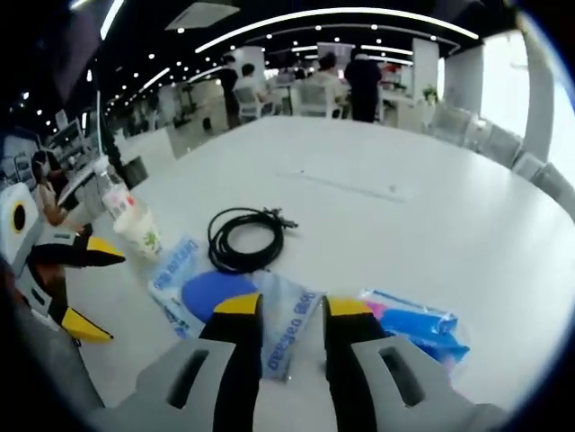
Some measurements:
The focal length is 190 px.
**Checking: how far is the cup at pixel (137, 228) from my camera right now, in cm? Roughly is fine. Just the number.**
20

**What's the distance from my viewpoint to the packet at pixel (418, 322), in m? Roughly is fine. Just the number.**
0.13

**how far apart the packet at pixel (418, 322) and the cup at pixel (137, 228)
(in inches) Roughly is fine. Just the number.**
14

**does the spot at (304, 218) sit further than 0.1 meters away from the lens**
yep

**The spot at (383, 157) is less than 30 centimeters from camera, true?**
nope

